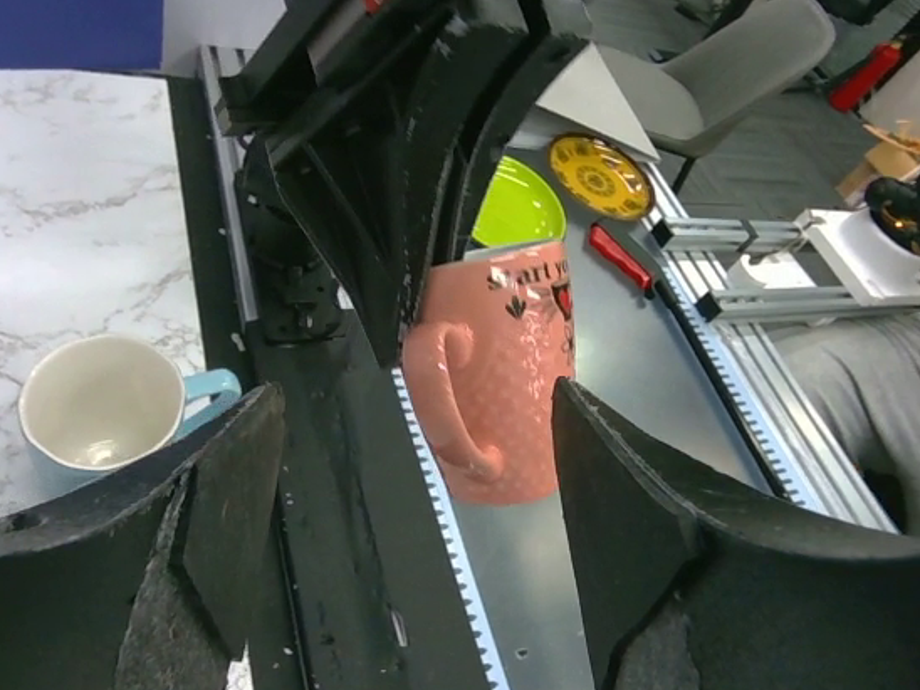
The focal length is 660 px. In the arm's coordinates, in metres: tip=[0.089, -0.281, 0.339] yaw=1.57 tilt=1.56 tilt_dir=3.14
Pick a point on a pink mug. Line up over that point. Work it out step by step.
Pink mug: pixel (506, 392)
Spot straight below the gripper: (264, 674)
Offset right in the picture: about 0.043 m
Offset up in the picture: about 0.035 m
Picture right, in the arm's axes = (cos(yaw), sin(yaw)) = (cos(1.57), sin(1.57)) = (0.001, 1.000)
Picture up, in the arm's axes = (-sin(yaw), cos(yaw)) = (-1.000, 0.001)
Move = offset right * picture right + offset up * picture up = 0.043 * (0.001, 1.000) + 0.035 * (-1.000, 0.001) = (-0.035, 0.043) m
New position = tip + move = (0.089, -0.281) + (-0.035, 0.043) = (0.054, -0.238) m
Distance to move = sqrt((-0.035)^2 + 0.043^2) = 0.055 m
Lined up before moving (within 0.02 m)? 0.055 >= 0.02, so no
